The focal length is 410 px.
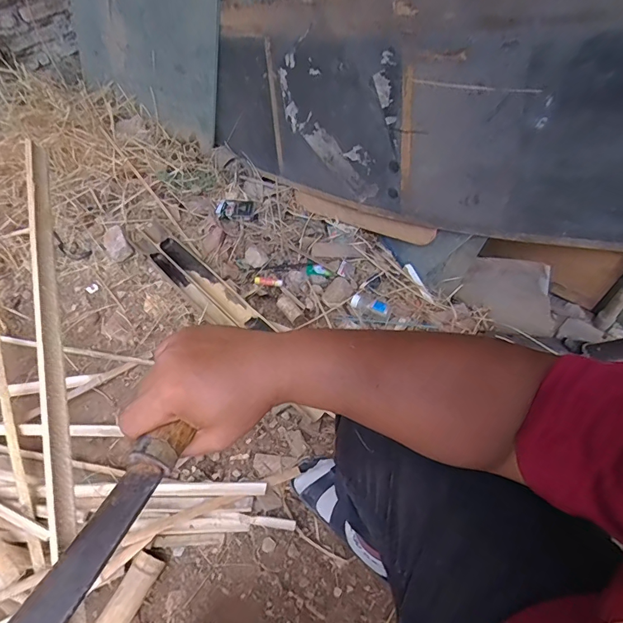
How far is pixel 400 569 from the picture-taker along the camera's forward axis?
15.67 inches

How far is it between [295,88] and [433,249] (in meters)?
0.52

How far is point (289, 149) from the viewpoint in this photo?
1.13 metres

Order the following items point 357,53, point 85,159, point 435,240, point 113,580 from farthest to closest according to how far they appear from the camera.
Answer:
1. point 85,159
2. point 435,240
3. point 357,53
4. point 113,580

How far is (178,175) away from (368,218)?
0.65 metres

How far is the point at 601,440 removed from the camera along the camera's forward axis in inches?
10.68

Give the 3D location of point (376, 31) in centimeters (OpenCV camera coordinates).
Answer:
(12.1, -52.1, 76.1)

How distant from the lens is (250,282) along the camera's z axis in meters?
1.09

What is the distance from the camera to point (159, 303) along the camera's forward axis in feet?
3.54

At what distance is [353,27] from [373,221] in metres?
0.41

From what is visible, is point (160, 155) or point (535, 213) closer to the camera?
point (535, 213)

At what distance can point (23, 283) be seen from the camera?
45.43 inches

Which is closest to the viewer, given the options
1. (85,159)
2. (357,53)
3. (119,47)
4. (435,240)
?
(357,53)

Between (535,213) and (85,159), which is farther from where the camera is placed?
(85,159)

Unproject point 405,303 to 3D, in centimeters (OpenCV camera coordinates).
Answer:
(22.7, -1.8, 99.4)

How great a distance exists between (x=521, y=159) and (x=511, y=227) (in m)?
0.14

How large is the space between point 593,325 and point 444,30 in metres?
0.71

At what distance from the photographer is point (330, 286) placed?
3.423 ft

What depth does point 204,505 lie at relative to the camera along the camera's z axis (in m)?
0.75

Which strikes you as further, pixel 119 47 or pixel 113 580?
pixel 119 47

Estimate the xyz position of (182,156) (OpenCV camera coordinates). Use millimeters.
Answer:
(-424, -507, 1343)

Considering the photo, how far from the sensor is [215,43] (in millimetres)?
1178

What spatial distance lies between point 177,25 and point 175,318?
0.91 m
